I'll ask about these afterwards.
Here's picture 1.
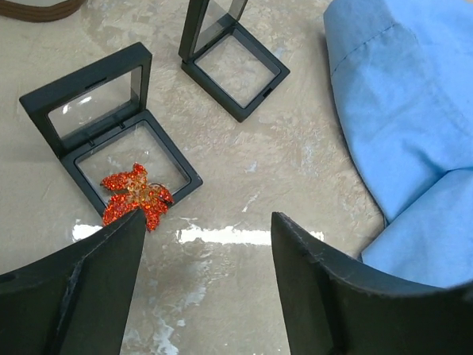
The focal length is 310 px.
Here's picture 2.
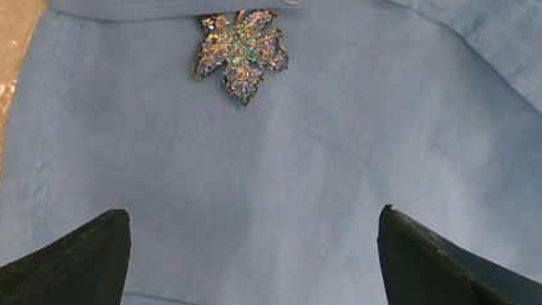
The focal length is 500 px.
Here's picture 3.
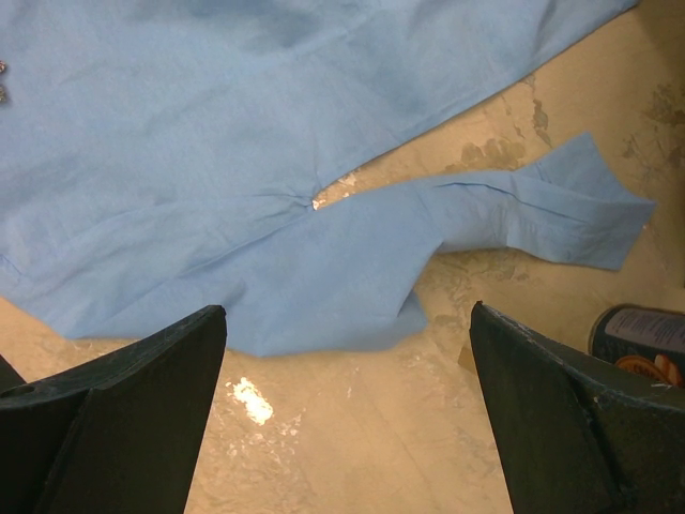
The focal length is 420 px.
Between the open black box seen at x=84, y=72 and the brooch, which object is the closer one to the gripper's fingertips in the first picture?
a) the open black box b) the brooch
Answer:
b) the brooch
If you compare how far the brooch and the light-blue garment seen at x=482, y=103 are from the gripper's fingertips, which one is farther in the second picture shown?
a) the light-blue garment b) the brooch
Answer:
a) the light-blue garment
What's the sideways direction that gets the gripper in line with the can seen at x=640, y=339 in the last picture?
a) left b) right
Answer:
b) right
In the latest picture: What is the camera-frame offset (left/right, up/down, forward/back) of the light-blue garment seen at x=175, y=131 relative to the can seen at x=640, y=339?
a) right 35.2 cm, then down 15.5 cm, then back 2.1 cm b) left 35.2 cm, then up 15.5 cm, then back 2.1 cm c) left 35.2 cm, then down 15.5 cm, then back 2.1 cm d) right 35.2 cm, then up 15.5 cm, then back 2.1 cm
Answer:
b) left 35.2 cm, then up 15.5 cm, then back 2.1 cm
